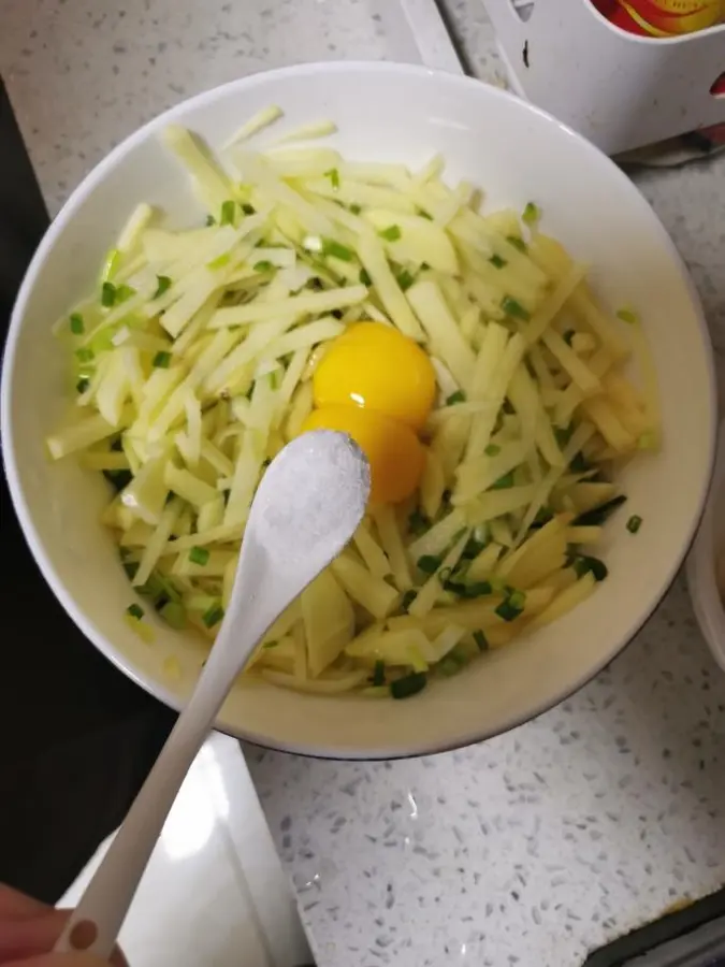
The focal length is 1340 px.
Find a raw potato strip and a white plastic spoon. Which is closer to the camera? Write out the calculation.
Raw potato strip: pixel (387, 286), depth ≈ 39.2 cm
White plastic spoon: pixel (261, 593), depth ≈ 32.7 cm
Depths: 32.7 < 39.2
Answer: white plastic spoon
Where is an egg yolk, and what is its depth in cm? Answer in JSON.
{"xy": [378, 448], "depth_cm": 37.3}
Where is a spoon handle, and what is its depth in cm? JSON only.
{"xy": [150, 811], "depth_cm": 30.1}
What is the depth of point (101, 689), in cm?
45.3
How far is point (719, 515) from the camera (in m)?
0.375
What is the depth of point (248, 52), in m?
0.440
